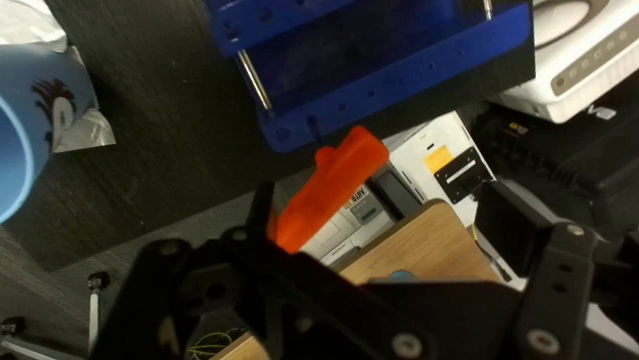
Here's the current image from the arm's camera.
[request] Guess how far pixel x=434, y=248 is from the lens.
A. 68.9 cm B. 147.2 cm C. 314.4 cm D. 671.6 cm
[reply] A
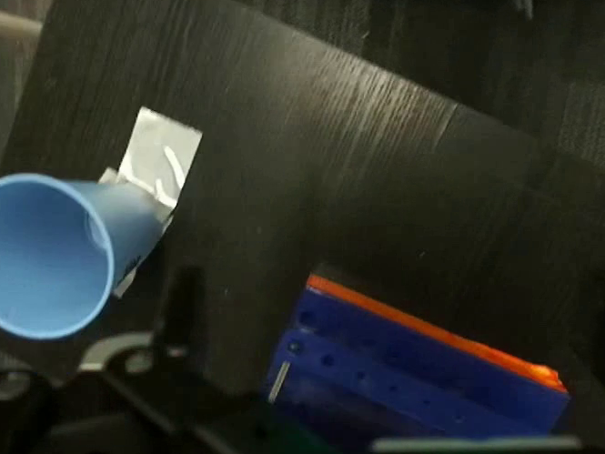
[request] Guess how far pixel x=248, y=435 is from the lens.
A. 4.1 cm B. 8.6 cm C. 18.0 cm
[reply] B
